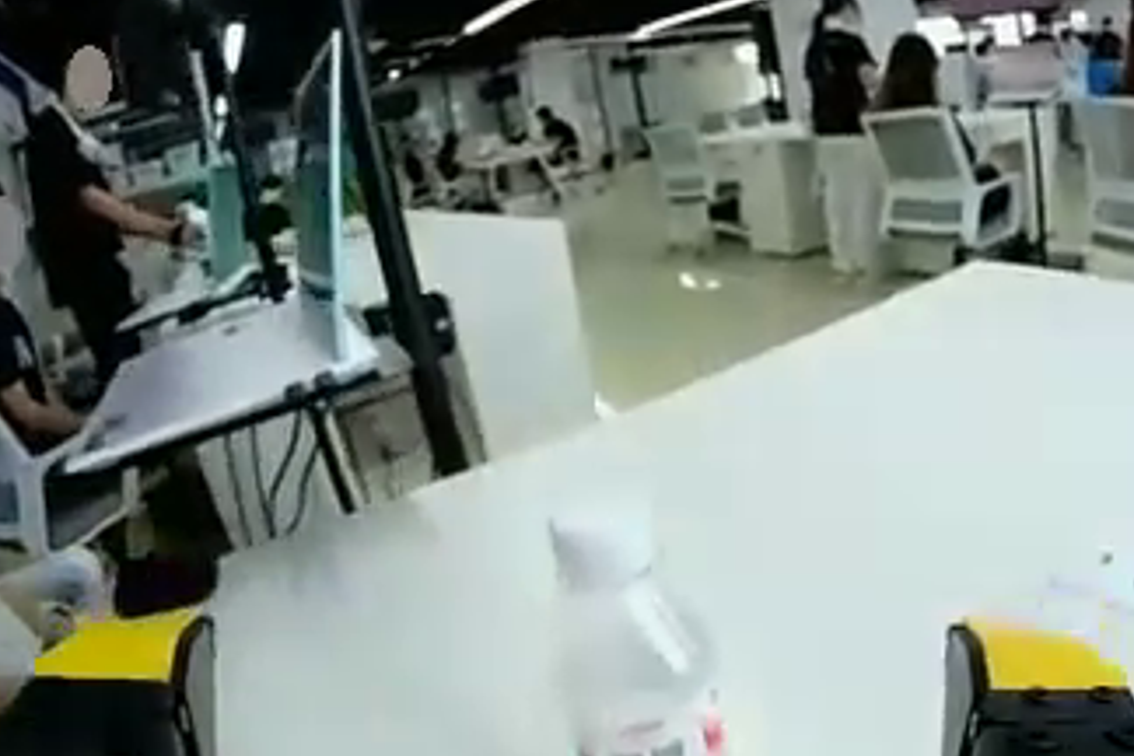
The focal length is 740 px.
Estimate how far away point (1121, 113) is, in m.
1.94
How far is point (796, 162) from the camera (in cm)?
390.6
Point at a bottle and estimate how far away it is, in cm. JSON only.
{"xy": [635, 645], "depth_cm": 22.4}
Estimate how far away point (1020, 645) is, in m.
0.09
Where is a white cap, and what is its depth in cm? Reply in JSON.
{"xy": [603, 540], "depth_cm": 22.0}
